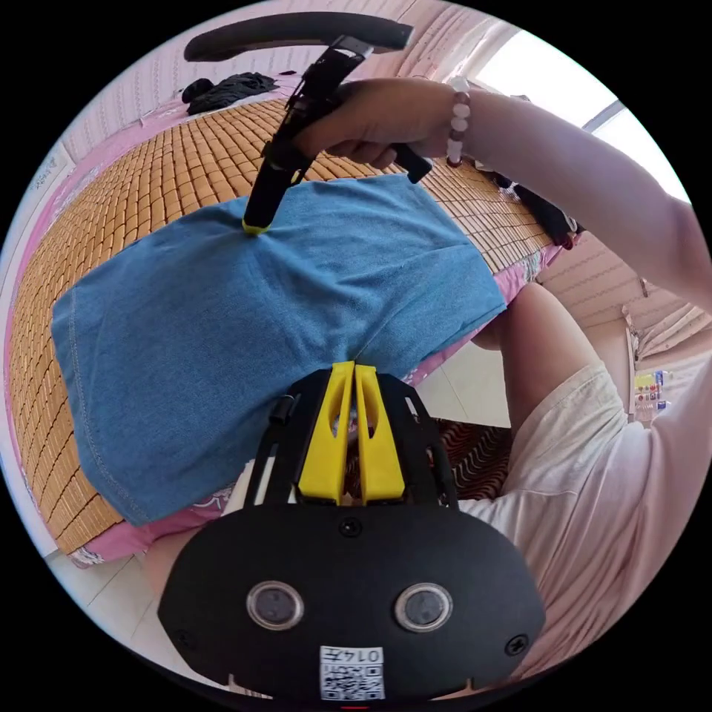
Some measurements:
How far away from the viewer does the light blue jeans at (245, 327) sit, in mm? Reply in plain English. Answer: Measured from the camera, the light blue jeans at (245, 327) is 157 mm away.
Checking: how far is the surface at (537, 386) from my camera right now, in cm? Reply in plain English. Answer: The surface at (537, 386) appears at a camera distance of 25.4 cm.
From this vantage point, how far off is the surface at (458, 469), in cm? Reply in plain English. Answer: From the viewpoint of this photo, the surface at (458, 469) is 31.0 cm away.
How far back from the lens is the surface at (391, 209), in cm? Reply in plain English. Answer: Looking through the camera, the surface at (391, 209) is about 23.9 cm away.
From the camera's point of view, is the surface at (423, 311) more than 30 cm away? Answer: No.
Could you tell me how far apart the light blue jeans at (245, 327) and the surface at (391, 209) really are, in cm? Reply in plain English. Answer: Measured in 3D, the distance from the light blue jeans at (245, 327) to the surface at (391, 209) is 24.3 cm.
